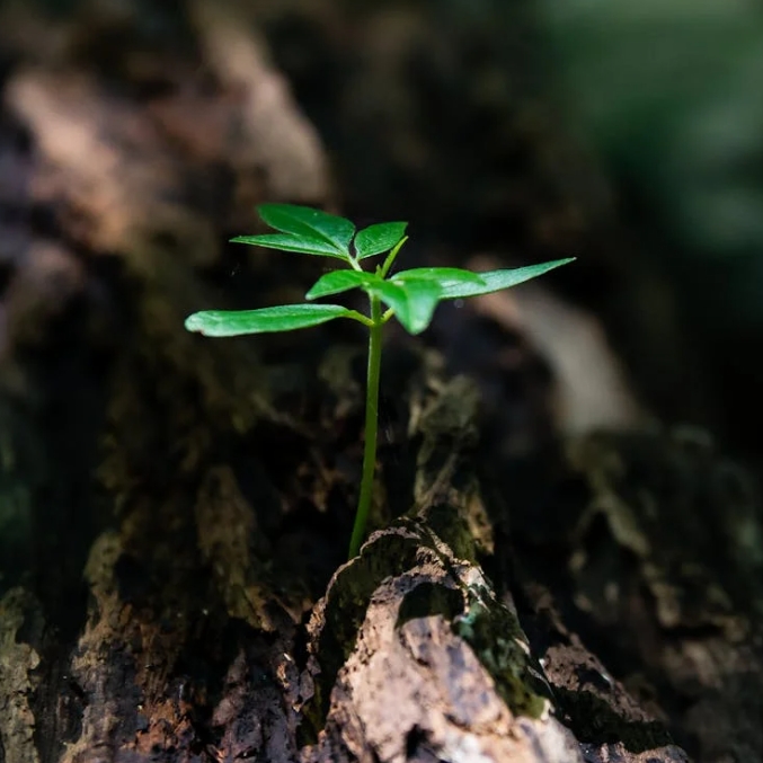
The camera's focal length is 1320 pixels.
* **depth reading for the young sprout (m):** 0.201
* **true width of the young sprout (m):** 0.061
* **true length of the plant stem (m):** 0.045
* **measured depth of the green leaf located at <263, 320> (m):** 0.208
